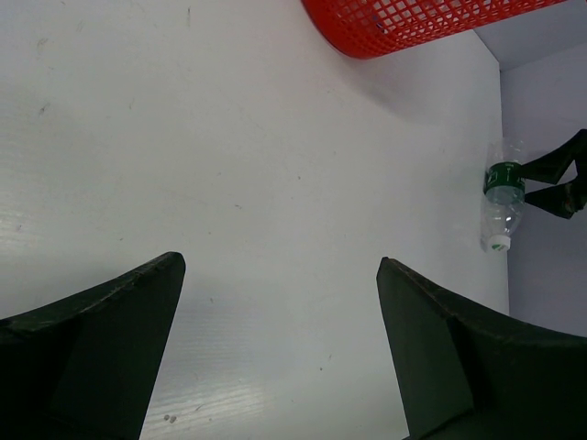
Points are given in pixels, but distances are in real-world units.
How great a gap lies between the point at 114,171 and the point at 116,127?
0.097 ft

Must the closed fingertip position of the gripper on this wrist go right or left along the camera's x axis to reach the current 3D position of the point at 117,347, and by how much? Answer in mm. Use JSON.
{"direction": "left", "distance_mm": 41}

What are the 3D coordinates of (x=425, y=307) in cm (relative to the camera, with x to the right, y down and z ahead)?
(3.6, 2.3, 9.7)

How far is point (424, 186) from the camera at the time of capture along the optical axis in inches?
20.29

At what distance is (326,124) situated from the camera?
0.379 m

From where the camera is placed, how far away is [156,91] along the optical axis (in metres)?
0.254

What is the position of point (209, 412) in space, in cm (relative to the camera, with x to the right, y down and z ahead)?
(-6.2, 14.0, 26.3)

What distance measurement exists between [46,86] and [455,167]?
0.568 m

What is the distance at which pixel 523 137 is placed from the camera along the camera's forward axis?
79.0cm

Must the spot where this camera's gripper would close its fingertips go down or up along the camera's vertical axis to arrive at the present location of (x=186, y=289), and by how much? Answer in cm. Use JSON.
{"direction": "down", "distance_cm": 3.1}

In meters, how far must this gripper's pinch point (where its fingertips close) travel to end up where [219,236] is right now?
0.141

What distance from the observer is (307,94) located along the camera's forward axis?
1.190ft

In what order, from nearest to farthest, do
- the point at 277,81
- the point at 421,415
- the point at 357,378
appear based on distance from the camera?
1. the point at 421,415
2. the point at 277,81
3. the point at 357,378

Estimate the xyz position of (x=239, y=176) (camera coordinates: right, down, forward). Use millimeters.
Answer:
(-44, -39, 298)

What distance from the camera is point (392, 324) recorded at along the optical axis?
127 millimetres

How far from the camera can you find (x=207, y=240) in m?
0.273

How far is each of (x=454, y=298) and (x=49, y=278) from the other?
21.0 centimetres

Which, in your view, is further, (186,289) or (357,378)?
(357,378)

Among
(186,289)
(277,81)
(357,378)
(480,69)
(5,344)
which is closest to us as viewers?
(5,344)

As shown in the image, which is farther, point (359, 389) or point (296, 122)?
point (359, 389)

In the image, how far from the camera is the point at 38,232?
200 millimetres

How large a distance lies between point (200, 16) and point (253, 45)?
5.3 centimetres

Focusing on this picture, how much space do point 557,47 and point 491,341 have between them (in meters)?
0.944

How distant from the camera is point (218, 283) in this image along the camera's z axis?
277 mm

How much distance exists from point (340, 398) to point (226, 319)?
164 mm

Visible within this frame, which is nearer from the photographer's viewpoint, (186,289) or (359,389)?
(186,289)

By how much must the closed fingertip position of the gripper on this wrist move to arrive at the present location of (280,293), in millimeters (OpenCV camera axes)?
(-6, 45, 168)
